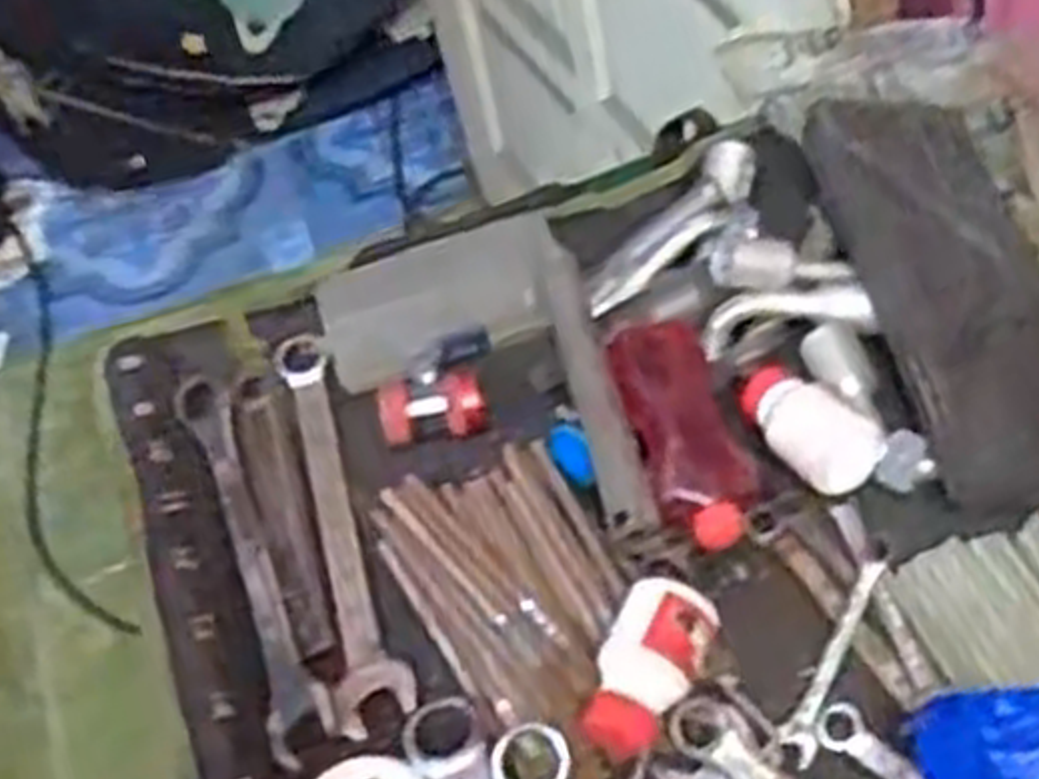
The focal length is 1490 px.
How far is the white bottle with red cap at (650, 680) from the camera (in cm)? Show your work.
Edges: (691, 586), (606, 756)
Physical span across the view: about 8.0 cm
Span in pixels = sqrt((691 - 606)^2 + (756 - 586)^2) = 190 px
Depth = focal length * physical span / span in pixels = 1490 * 8.0 / 190 = 62.7 cm
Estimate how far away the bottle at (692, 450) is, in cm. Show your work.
Edges: (646, 322), (730, 548)
Physical span across the view: about 11.4 cm
Span in pixels = sqrt((730 - 646)^2 + (548 - 322)^2) = 241 px
Depth = focal length * physical span / span in pixels = 1490 * 11.4 / 241 = 70.5 cm
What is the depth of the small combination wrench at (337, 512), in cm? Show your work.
Edges: (299, 335), (367, 732)
Physical span across the view: about 19.2 cm
Span in pixels = sqrt((367 - 299)^2 + (732 - 335)^2) = 403 px
Depth = focal length * physical span / span in pixels = 1490 * 19.2 / 403 = 71.0 cm
